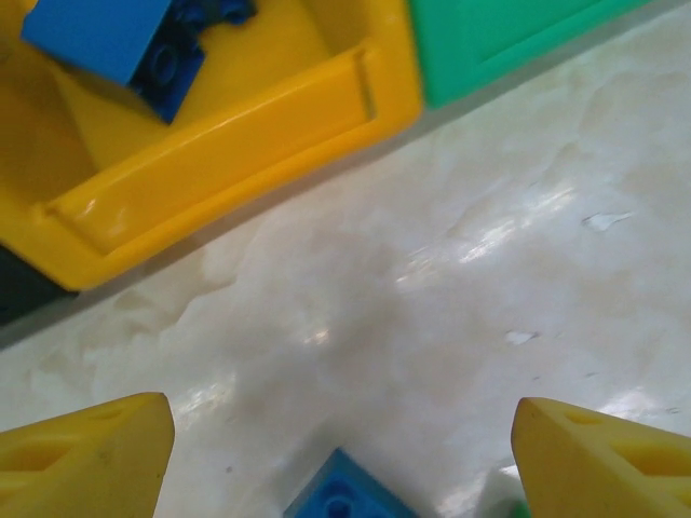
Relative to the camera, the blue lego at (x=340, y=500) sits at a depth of 13.1 centimeters.
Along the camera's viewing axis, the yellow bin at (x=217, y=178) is 12.1 centimeters out.
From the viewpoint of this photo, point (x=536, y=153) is 15.6 centimeters away.
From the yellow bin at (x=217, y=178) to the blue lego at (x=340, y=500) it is 10.4 centimeters.
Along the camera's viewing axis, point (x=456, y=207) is 15.6 centimeters out.
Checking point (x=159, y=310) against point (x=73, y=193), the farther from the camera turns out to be point (x=159, y=310).
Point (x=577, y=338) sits 15.0 centimeters from the camera.
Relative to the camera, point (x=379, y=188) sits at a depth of 15.7 centimeters.
